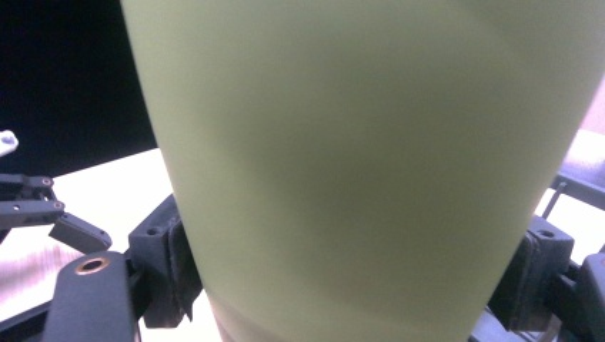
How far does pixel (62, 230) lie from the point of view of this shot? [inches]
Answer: Approximately 9.0 in.
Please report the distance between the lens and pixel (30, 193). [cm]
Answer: 22.4 cm.
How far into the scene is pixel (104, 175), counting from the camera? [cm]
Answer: Its depth is about 34.9 cm.
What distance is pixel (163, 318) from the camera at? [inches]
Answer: It's 2.8 in away.
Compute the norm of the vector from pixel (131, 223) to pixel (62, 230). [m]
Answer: 0.059 m
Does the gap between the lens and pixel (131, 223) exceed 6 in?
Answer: Yes.
